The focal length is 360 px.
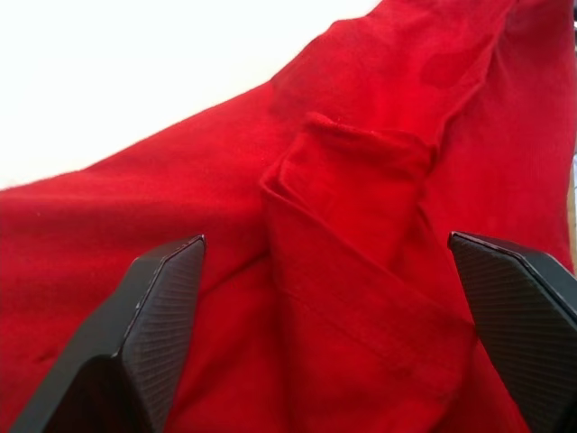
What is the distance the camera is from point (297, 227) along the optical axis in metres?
0.095

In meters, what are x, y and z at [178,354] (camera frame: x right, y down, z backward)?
(-0.023, 0.030, -0.075)

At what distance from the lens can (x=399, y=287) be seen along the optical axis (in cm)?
9.2

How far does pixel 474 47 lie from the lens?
0.177 m

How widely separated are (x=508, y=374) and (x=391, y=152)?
0.071 m

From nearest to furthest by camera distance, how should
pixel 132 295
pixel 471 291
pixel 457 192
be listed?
pixel 132 295
pixel 471 291
pixel 457 192

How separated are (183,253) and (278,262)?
0.025 metres

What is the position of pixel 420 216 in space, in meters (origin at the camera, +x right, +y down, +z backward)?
(0.045, 0.001, -0.120)

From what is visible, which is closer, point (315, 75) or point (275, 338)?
point (275, 338)

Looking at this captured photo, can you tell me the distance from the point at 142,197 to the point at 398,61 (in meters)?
0.130

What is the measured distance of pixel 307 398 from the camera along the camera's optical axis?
0.082 m

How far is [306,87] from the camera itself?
14.5 cm

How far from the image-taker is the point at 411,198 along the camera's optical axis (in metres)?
0.117

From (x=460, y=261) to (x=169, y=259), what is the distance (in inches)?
2.94

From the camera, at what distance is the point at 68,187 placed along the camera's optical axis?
0.340ft

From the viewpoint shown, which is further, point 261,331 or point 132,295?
point 261,331

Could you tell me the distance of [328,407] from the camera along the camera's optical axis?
80mm

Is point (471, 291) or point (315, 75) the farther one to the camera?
point (315, 75)

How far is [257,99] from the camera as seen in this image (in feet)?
0.492

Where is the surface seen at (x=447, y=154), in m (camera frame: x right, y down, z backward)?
(0.062, -0.023, -0.138)

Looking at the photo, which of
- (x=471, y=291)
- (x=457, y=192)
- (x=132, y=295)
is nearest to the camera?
(x=132, y=295)

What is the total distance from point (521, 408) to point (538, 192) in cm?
9.6

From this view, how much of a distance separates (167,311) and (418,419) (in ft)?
0.206
